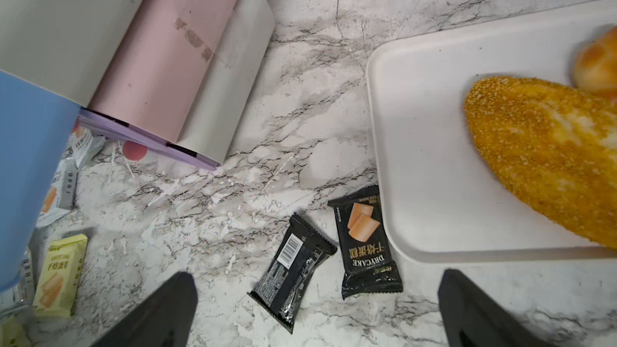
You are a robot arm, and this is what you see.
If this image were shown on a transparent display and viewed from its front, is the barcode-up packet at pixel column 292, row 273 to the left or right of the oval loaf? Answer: left
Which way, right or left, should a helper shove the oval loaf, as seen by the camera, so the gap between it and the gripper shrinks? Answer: left
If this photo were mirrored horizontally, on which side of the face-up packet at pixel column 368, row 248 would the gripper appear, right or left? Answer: right
